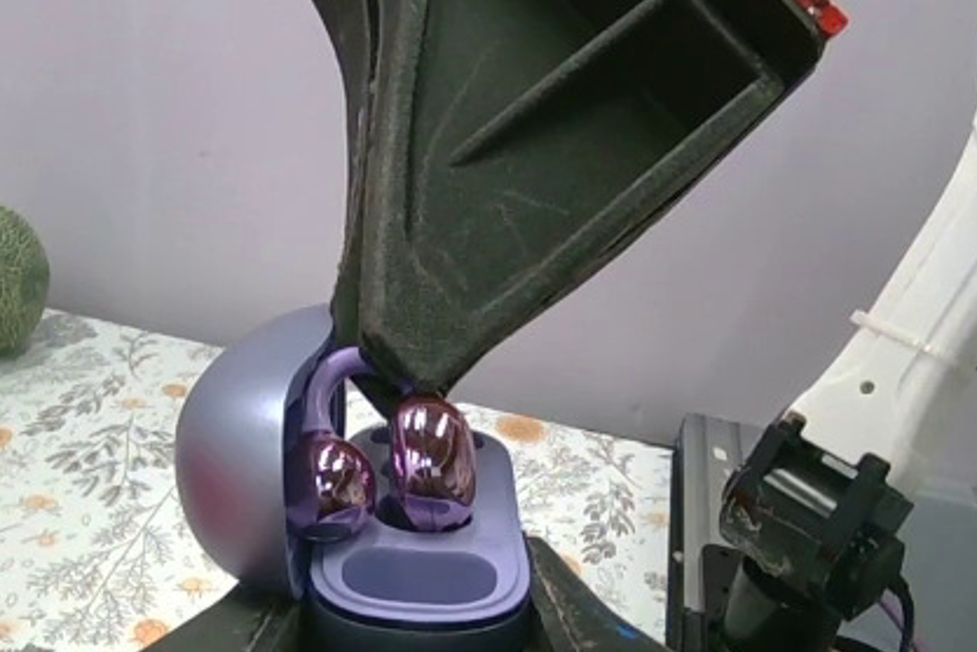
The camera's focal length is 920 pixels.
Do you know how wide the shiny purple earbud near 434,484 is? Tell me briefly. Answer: Maybe 1 cm.
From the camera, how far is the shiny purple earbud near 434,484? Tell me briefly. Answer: Roughly 11 cm from the viewpoint.
